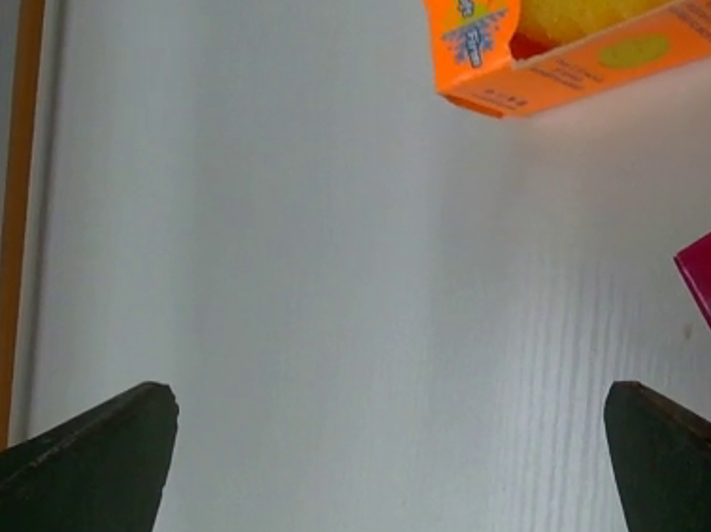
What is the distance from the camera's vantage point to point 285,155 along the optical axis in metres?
0.331

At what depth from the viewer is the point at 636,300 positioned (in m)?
0.209

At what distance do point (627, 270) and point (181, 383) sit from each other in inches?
9.92

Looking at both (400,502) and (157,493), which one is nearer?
(157,493)

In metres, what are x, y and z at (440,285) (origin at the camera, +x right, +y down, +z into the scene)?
(0.031, 0.007, 0.263)

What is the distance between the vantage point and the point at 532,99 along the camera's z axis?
0.223 metres

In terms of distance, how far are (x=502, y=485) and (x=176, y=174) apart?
9.68 inches

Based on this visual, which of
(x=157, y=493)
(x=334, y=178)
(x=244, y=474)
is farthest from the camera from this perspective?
(x=244, y=474)

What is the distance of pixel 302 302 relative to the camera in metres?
0.319

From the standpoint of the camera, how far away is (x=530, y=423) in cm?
23.3

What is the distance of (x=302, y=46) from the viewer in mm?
326

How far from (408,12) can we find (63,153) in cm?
31.0

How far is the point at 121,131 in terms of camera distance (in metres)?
0.445

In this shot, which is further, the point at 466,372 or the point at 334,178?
the point at 334,178

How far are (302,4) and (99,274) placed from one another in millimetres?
223

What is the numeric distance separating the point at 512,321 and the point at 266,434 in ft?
0.470

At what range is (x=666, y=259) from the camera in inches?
7.98

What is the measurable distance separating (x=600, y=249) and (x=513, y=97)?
0.053 meters

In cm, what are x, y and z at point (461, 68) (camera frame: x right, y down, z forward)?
(3.0, -5.5, 20.7)

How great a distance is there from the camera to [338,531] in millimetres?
298

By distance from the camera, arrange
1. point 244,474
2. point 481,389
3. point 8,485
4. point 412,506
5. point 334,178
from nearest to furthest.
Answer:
point 8,485, point 481,389, point 412,506, point 334,178, point 244,474

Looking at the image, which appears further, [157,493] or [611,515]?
[611,515]

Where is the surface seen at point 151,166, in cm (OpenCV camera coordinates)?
(-11.2, -5.4, 41.8)
